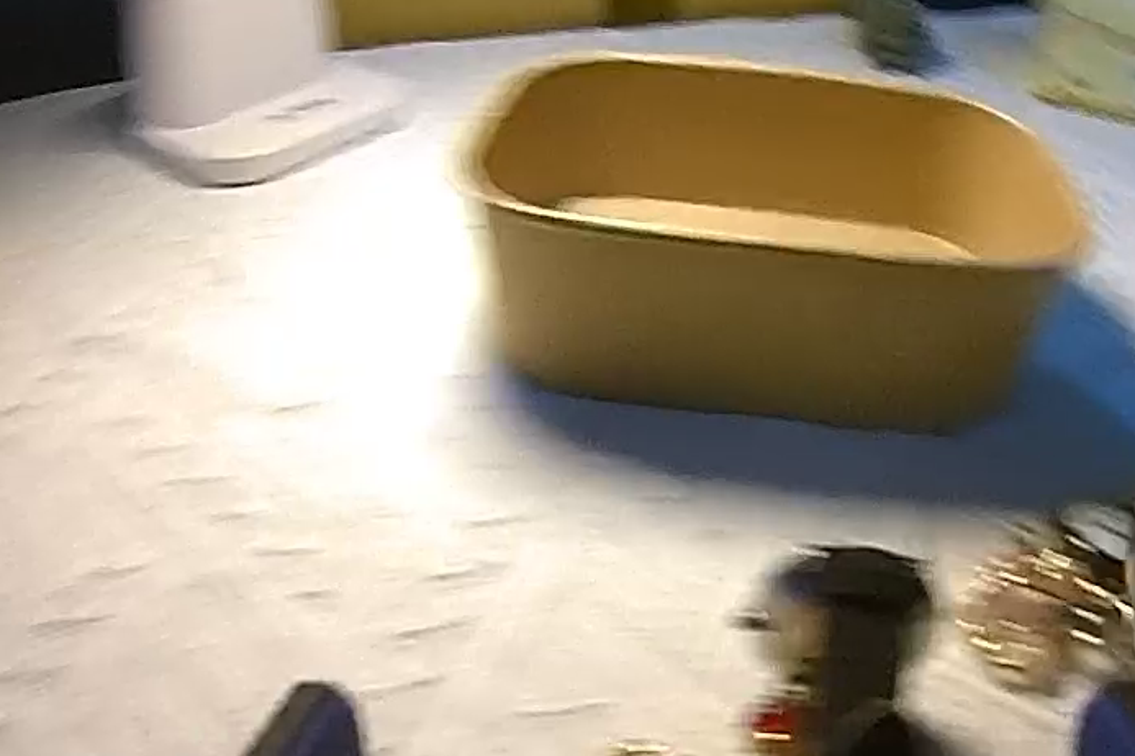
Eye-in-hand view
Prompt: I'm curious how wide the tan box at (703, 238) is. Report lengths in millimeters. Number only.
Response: 139

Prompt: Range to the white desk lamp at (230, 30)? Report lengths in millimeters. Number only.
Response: 346

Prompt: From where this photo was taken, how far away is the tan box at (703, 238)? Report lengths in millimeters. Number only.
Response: 223

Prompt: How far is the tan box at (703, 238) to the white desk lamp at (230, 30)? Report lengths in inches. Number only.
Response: 10.0

